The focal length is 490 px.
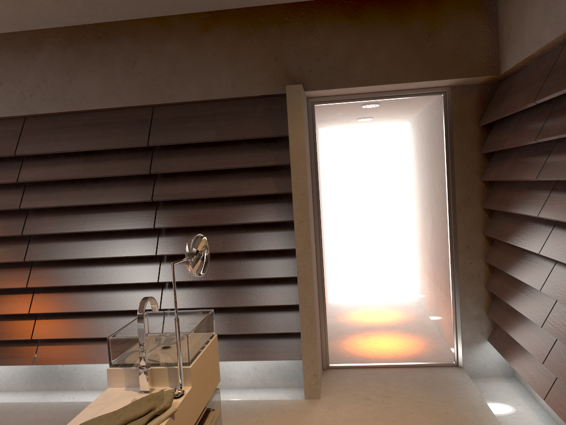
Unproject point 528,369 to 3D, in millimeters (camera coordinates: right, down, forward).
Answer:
(1396, 894, 2786)

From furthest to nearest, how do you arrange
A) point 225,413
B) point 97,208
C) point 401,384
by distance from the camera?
point 97,208 > point 401,384 > point 225,413

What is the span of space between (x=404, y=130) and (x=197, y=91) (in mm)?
1488

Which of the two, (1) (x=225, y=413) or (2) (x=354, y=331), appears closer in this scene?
(1) (x=225, y=413)

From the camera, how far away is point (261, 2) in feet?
9.80

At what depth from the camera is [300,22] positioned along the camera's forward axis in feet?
10.7

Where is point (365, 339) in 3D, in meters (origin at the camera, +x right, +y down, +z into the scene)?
(0.61, 0.94, 3.62)

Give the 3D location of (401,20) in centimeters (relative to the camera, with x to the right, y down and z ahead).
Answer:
(77, -125, 319)

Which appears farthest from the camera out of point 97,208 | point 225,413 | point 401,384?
point 97,208

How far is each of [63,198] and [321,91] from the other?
1.96 metres

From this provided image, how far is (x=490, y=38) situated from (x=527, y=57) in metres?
0.50

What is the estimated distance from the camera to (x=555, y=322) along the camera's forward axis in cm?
240

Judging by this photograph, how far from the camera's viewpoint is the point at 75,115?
11.7ft

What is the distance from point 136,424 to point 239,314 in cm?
185

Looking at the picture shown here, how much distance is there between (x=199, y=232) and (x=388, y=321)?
4.99 ft

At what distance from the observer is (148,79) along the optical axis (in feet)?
11.2

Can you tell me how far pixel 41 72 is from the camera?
3.49 m

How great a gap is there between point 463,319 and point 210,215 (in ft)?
6.37

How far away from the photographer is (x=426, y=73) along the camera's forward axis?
3.19 meters

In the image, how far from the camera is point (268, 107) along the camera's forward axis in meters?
3.36

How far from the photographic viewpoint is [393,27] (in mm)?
3198

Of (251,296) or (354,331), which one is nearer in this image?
(251,296)

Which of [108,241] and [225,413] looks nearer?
[225,413]
